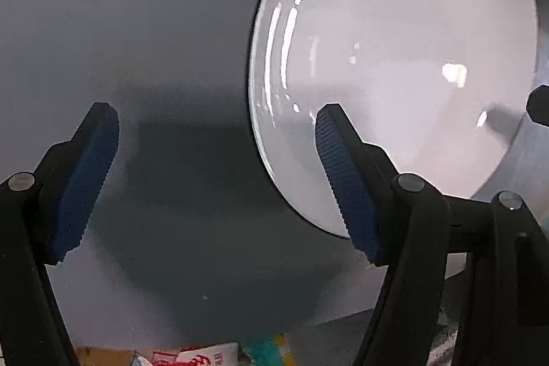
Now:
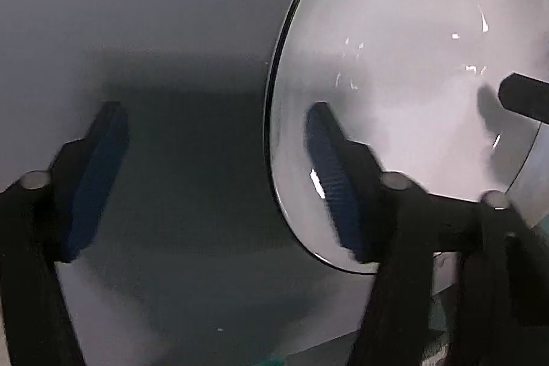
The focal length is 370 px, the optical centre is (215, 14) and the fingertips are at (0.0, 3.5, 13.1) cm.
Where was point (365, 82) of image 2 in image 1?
[344, 57]
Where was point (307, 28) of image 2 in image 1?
[286, 2]
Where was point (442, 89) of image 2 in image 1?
[420, 69]
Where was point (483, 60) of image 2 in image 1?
[463, 45]
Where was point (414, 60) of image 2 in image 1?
[391, 39]
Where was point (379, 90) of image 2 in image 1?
[357, 65]
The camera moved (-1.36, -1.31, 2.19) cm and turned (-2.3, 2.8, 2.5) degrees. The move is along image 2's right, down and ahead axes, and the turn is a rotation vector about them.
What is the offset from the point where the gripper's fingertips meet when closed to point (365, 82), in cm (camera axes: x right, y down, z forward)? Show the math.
Match in image 1: (344, 57)
Lens distortion: too large to triangulate
Estimated depth ≈ 13.8 cm
Right of the camera ≈ 6.1 cm
Down from the camera ≈ 2.7 cm
From the fingertips = (right, down, depth) − fingertips = (6.1, 2.7, 13.8) − (0.0, 3.5, 13.1) = (6.1, -0.8, 0.7) cm
Between the fingers? no
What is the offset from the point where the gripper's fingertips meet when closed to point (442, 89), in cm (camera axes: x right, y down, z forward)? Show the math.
Match in image 1: (420, 69)
Lens distortion: too large to triangulate
Estimated depth ≈ 14.8 cm
Right of the camera ≈ 10.7 cm
Down from the camera ≈ 3.5 cm
From the fingertips = (right, down, depth) − fingertips = (10.7, 3.5, 14.8) − (0.0, 3.5, 13.1) = (10.7, 0.0, 1.7) cm
Between the fingers? no
